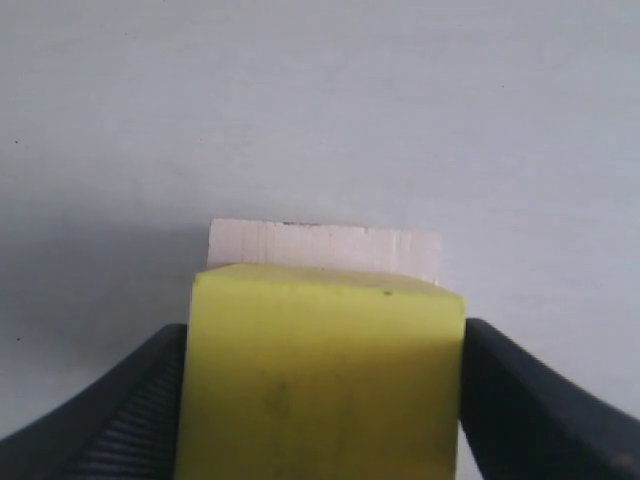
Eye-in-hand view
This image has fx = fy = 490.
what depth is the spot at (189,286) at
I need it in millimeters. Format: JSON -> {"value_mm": 250}
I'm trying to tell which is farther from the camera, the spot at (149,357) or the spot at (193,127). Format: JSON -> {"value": "spot at (193,127)"}
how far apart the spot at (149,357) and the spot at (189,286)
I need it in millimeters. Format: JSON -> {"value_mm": 157}
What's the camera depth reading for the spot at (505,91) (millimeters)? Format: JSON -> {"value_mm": 251}
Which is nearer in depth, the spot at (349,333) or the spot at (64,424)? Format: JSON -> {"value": "spot at (64,424)"}
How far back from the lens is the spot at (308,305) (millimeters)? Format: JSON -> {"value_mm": 103}
